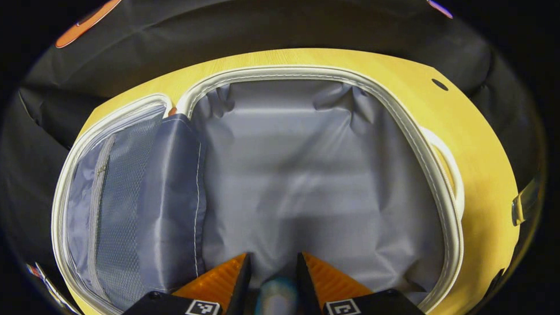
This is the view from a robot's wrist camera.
**Could you work out the distance between point (212, 54) and point (381, 281)? I need it in millimeters.**
That's roughly 485 millimeters.

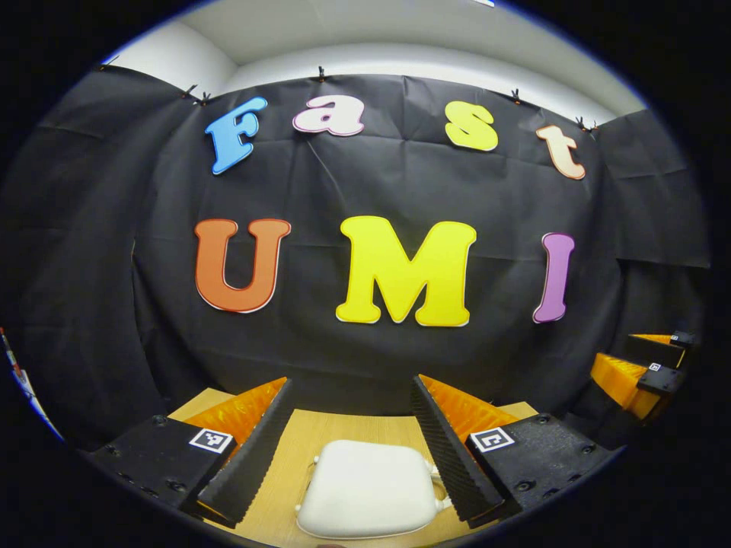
**Could you work out the distance between point (281, 176) and the wooden table at (330, 430)? I need it in millimeters.**
That's roughly 747 millimeters.

